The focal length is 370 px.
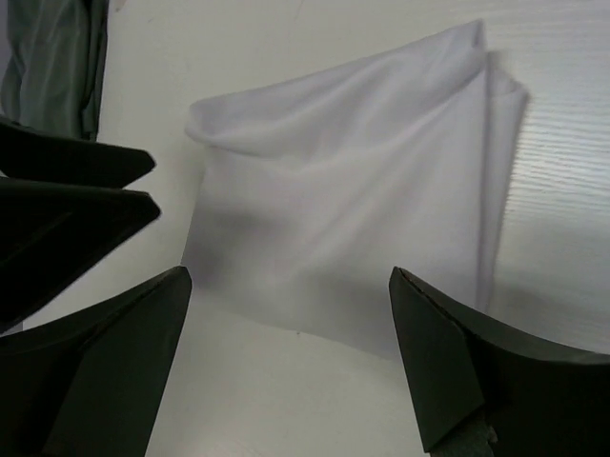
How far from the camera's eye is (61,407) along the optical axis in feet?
0.232

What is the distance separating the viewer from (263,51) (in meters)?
0.322

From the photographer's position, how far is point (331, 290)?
11.79 inches

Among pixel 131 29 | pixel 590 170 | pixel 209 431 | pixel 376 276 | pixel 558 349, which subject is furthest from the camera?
pixel 131 29

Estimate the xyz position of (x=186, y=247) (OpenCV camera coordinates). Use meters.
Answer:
(-0.126, 0.014, 0.393)

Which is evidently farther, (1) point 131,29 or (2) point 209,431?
(1) point 131,29

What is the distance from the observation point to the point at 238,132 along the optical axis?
34.2 cm

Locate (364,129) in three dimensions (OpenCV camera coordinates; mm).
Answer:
(44, -77, 275)

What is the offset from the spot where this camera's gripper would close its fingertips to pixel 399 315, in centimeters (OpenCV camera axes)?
(4.1, 1.3, -1.2)

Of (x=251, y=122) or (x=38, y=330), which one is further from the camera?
(x=251, y=122)

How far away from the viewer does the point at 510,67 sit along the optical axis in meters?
0.221

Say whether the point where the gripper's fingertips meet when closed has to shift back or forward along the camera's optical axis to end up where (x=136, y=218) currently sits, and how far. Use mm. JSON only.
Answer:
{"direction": "forward", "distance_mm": 32}

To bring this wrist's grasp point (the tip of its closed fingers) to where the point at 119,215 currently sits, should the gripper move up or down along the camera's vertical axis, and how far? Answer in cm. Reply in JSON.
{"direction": "up", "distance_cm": 2.5}

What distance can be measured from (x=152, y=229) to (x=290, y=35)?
257 mm

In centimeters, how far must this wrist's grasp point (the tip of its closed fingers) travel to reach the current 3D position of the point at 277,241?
17.8

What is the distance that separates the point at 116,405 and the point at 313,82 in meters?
0.267

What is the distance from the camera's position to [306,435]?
0.323 metres

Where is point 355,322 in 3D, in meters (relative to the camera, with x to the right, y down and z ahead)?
(0.039, 0.068, 0.289)

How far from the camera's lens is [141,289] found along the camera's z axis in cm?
11.4

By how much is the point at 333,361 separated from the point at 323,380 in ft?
0.068

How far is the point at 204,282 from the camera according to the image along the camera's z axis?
14.99 inches

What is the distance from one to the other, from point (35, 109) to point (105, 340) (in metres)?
0.559

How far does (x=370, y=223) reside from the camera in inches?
10.91

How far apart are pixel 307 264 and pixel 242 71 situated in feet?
0.603

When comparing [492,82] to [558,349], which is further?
[492,82]

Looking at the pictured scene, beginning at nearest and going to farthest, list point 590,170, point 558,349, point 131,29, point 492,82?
point 558,349 < point 590,170 < point 492,82 < point 131,29

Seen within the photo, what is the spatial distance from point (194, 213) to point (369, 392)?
0.774ft
